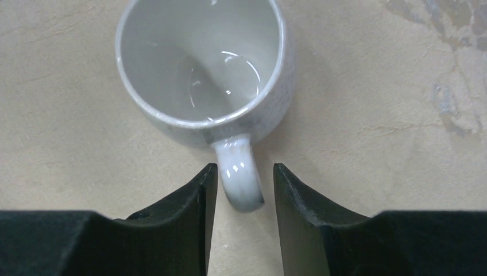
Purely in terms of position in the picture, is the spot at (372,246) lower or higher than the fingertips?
Lower.
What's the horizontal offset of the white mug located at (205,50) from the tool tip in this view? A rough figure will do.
26 mm to the left.
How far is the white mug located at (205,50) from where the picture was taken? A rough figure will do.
163 mm.
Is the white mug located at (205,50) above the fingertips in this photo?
Yes.
